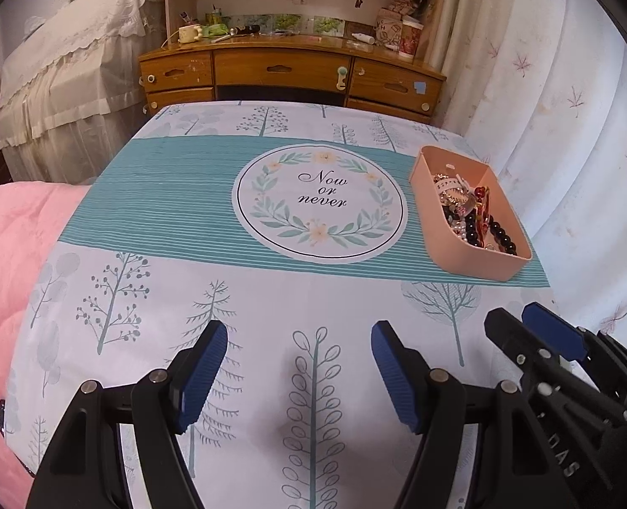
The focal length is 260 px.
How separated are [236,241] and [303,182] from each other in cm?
11.3

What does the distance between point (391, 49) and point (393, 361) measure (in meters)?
1.332

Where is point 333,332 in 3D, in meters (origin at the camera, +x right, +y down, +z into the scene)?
(0.016, 0.062, 0.199)

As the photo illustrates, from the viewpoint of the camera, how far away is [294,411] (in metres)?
0.159

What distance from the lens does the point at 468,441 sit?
5.74 inches

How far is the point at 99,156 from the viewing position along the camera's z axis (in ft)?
2.899

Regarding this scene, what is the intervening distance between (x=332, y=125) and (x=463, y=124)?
58.6 centimetres

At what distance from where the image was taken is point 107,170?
29.0 centimetres

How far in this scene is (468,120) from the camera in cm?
66.2

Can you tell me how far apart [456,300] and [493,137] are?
23.42 inches

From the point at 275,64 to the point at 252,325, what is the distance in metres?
0.904

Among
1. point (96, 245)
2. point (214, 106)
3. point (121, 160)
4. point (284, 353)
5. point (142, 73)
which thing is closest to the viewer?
point (284, 353)

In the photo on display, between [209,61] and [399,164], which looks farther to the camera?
[209,61]

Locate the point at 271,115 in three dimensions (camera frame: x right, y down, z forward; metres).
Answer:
(-0.073, -0.251, 0.412)

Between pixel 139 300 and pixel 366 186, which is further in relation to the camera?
pixel 366 186

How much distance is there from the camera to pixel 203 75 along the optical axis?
0.744 metres

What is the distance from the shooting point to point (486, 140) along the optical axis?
1.840 ft

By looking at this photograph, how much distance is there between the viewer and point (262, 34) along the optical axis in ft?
2.650

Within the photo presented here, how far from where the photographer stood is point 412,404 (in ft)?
0.227

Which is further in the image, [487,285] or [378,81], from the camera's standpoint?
[378,81]

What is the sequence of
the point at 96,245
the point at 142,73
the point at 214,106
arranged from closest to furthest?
the point at 96,245
the point at 214,106
the point at 142,73

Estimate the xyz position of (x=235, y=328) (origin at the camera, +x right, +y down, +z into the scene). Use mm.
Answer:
(-61, 58, 191)

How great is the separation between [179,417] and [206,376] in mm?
25
